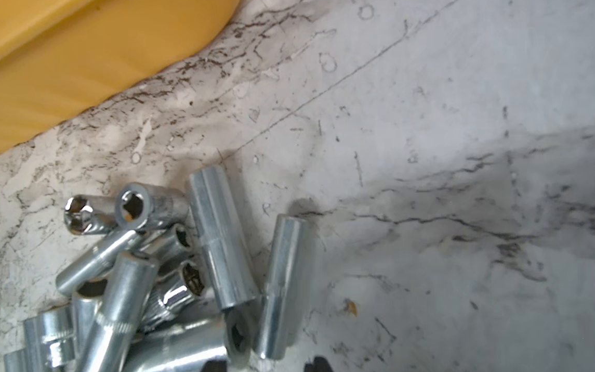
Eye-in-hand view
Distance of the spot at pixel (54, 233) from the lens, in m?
Approximately 0.161 m.
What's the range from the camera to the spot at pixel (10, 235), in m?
Approximately 0.168 m.
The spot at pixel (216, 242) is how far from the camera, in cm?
Approximately 12.7 cm.
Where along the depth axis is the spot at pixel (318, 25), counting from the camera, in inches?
Approximately 5.4 in.
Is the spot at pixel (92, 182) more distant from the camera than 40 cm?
No.
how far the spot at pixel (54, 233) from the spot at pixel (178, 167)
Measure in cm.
Approximately 7.5 cm.
